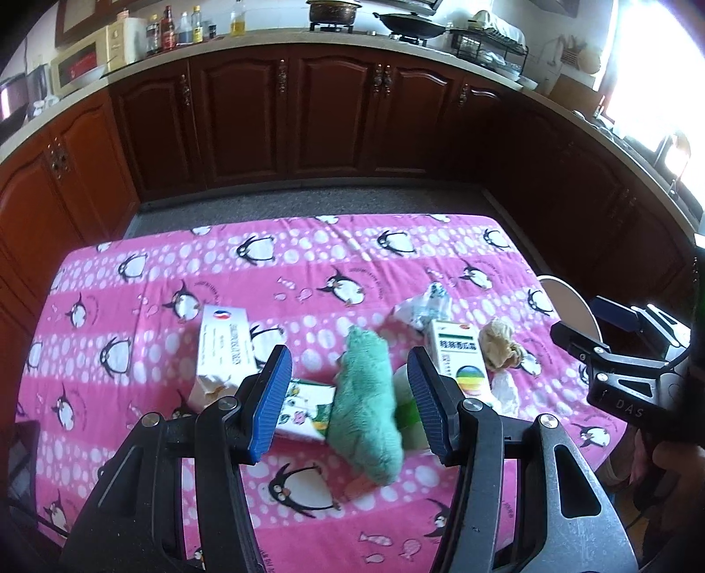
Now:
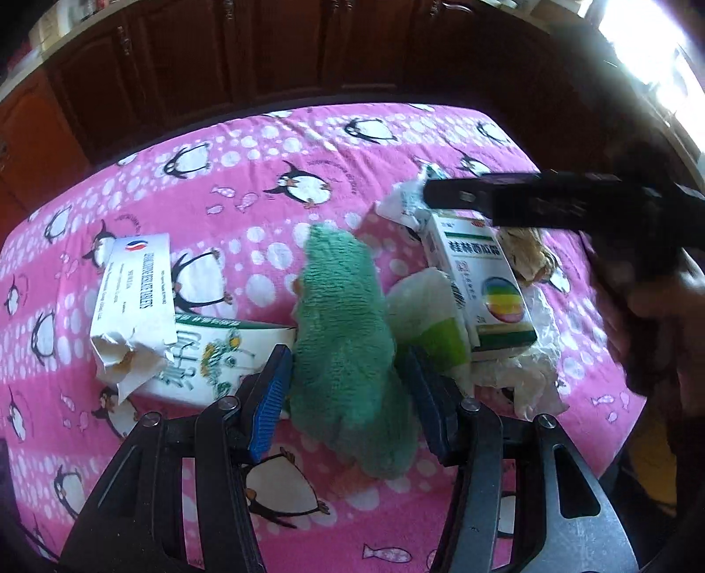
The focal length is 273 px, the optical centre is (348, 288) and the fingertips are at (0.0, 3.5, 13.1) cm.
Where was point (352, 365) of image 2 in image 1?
[368, 410]
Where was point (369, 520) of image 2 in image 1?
[366, 516]
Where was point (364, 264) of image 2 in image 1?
[382, 353]
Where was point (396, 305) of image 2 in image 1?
[399, 380]
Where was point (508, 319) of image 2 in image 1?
[471, 393]
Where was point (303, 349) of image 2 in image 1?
[339, 400]
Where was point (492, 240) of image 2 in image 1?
[472, 339]
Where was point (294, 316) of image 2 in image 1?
[335, 380]
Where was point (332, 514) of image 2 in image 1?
[341, 510]
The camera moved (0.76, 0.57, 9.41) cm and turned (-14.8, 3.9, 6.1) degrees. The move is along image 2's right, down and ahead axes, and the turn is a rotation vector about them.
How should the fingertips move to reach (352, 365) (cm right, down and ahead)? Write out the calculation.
Match in image 1: (368, 410)
Lens distortion: too large to triangulate
Depth ≈ 10.8 cm
Right of the camera = (x − centre x) × depth / focal length = (352 − 348) × 10.8 / 273 = 0.2 cm
Down from the camera = (y − centre y) × depth / focal length = (365 − 288) × 10.8 / 273 = 3.0 cm
Offset = (right, down, depth) − fingertips = (0.2, 3.0, 10.8) − (0.0, 3.5, 13.1) = (0.2, -0.5, -2.3) cm
Is that point where the fingertips would close? yes
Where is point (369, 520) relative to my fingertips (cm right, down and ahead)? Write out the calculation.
Match in image 1: (366, 516)
Lens distortion: too large to triangulate
Depth ≈ 11.2 cm
Right of the camera ≈ 1.2 cm
Down from the camera ≈ 13.1 cm
Offset = (right, down, depth) − fingertips = (1.2, 13.1, 11.2) − (0.0, 3.5, 13.1) = (1.2, 9.6, -1.9) cm
Is that point where the fingertips would close? no
